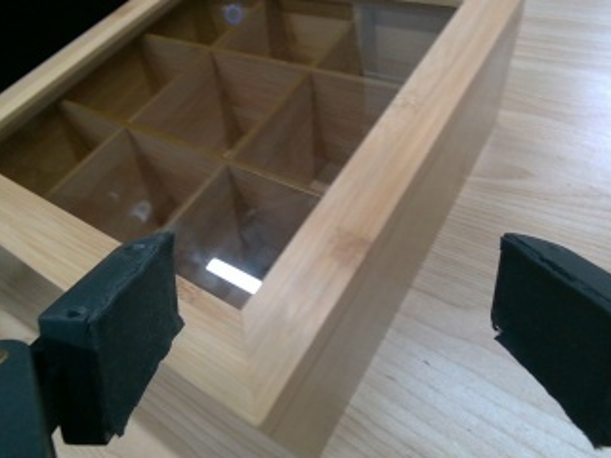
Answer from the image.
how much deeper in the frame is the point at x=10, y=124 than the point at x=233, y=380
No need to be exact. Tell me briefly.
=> Roughly 10 cm.
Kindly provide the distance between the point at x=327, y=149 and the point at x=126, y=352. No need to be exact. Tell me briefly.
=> I'd say 19 cm.
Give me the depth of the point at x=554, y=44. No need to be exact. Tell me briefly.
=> 30 cm or so.
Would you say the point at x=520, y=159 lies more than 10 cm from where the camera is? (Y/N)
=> Y
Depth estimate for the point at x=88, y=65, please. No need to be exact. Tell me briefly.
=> It's 24 cm away.
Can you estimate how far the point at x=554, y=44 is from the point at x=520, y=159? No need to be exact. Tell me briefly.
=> Just about 12 cm.
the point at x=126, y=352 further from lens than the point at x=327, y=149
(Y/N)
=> N
